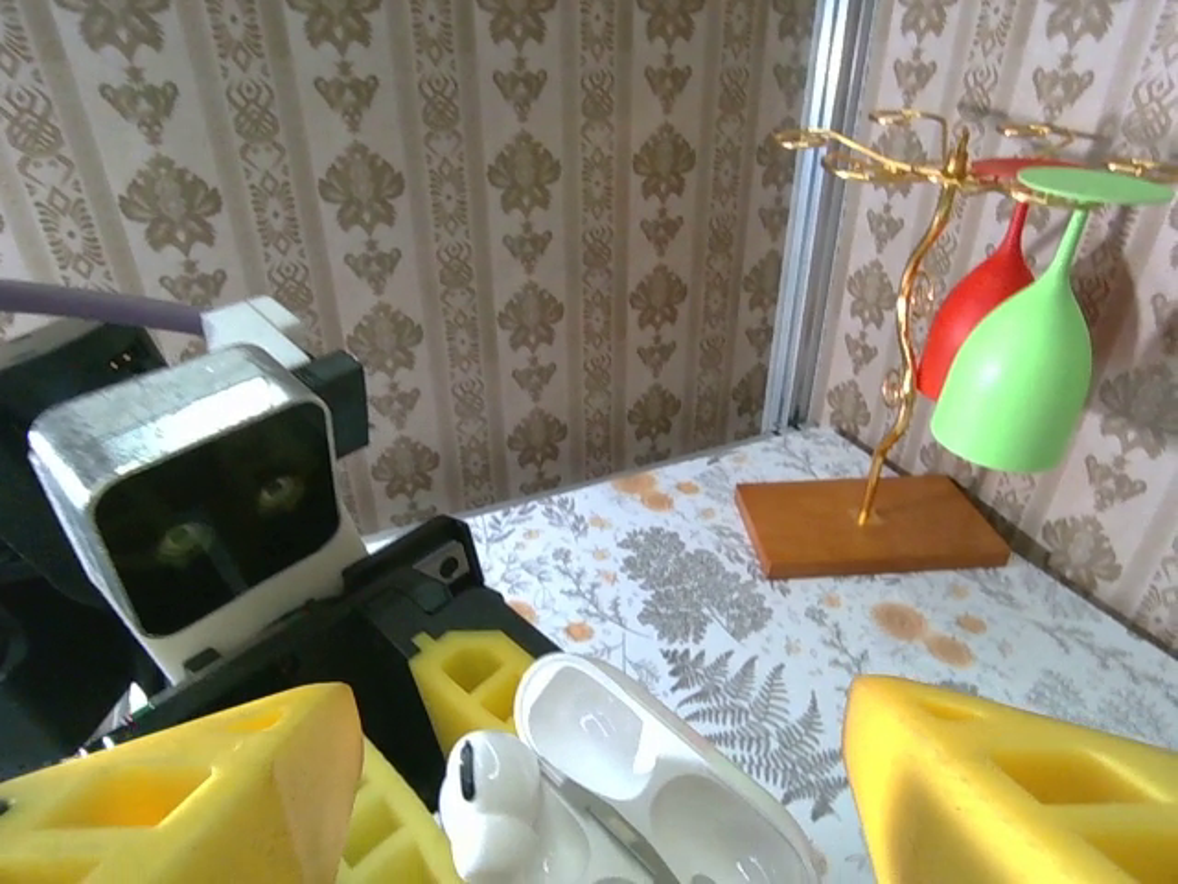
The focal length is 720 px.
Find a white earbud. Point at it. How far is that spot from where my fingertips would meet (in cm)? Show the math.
Where the fingertips would meet: pixel (603, 715), depth ≈ 9.3 cm
White earbud: pixel (488, 802), depth ≈ 11.8 cm
Ahead = object depth - fingertip depth = 11.8 - 9.3 = 2.5 cm
Right of the fingertips ≈ -1.9 cm
Down from the fingertips ≈ 2.4 cm
Distance = sqrt(ahead^2 + right^2 + down^2) = sqrt(2.5^2 + (-1.9)^2 + 2.4^2) = 4.0 cm
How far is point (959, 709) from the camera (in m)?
0.079
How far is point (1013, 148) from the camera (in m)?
0.586
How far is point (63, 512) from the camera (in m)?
0.117
